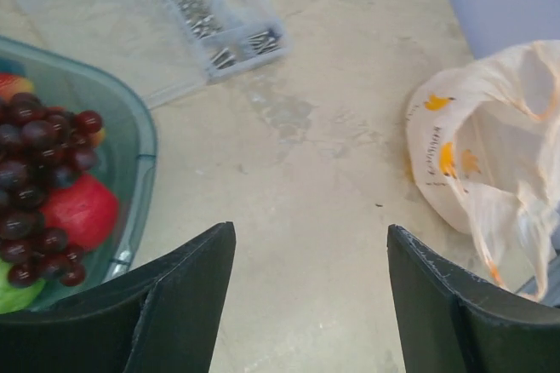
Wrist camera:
Q: How far would the fingers have to move in a straight line to touch the red apple at x=78, y=210? In cm, please. Answer in a sentence.
A: The red apple at x=78, y=210 lies roughly 26.4 cm from the fingertips.
